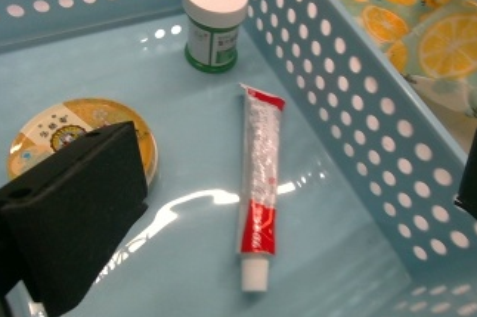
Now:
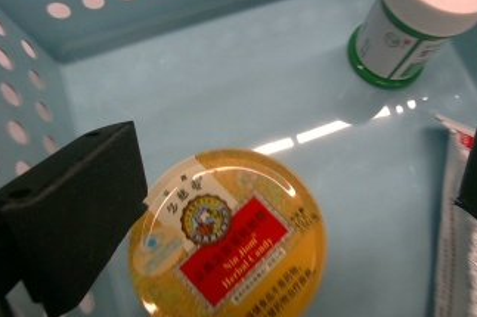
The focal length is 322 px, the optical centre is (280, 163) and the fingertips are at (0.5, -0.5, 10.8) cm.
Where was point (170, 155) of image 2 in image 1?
[44, 105]
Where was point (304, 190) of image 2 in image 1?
[140, 119]
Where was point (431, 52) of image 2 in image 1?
[226, 42]
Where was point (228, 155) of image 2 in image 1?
[87, 102]
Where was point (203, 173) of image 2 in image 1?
[68, 113]
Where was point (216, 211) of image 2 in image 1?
[76, 134]
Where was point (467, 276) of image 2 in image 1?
[251, 165]
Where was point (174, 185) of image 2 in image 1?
[46, 120]
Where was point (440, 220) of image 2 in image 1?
[244, 144]
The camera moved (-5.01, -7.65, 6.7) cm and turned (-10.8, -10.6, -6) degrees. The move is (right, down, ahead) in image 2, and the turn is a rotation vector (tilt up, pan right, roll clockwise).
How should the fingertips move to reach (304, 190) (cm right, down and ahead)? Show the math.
Match in image 1: (140, 119)
Lens distortion: small
With the camera's turn undone = (140, 119) rotated by (10.8, 10.6, 6) degrees = (210, 48)
Parallax in y = 48 - 190 = -142 px
Pixels from centre = 48 - 163 = -115 px
Depth = (focal length * move down - pixels from centre * move ahead) / parallax = (322 * (-7.65) - (-115) * 6.7) / (-142) = (-2463.3 - (-770.5)) / (-142) = -1692.8 / (-142) = 11.9 cm
Right of the camera = (x - centre x) * depth / focal length = (304 - 280) * 11.9 / 322 = 0.9 cm
Down from the camera = (y - centre y) * depth / focal length = (190 - 163) * 11.9 / 322 = 1.0 cm
From the fingertips = (right, down, depth) - fingertips = (0.9, 1.0, 11.9) - (0.5, -0.5, 10.8) = (0.4, 1.5, 1.1) cm
If I closed now, would that point be between the fingertips? maybe
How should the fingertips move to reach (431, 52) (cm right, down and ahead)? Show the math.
Match in image 1: (226, 42)
Lens distortion: small
With the camera's turn undone = (226, 42) rotated by (10.8, 10.6, 6) degrees = (301, -34)
Parallax in x = 301 - 431 = -130 px
Pixels from centre = 301 - 280 = 21 px
Depth = (focal length * move right - pixels from centre * move ahead) / parallax = (322 * (-5.01) - 21 * 6.7) / (-130) = (-1613.22 - 140.7) / (-130) = -1753.92 / (-130) = 13.5 cm
Right of the camera = (x - centre x) * depth / focal length = (431 - 280) * 13.5 / 322 = 6.3 cm
Down from the camera = (y - centre y) * depth / focal length = (52 - 163) * 13.5 / 322 = -4.7 cm
From the fingertips = (right, down, depth) - fingertips = (6.3, -4.7, 13.5) - (0.5, -0.5, 10.8) = (5.8, -4.2, 2.7) cm
If I closed now, would that point be between the fingertips? no
